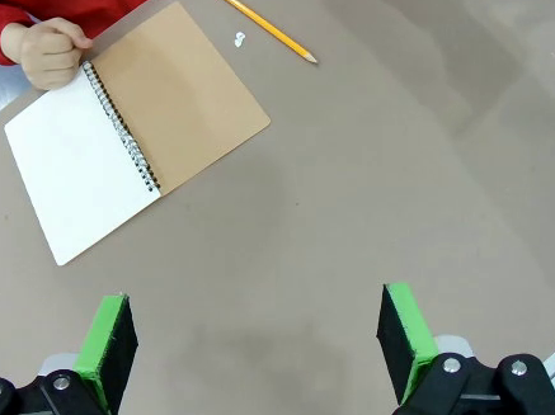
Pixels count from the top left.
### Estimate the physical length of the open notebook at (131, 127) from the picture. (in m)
about 0.28 m

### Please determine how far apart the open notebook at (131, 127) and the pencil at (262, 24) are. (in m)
about 0.19 m

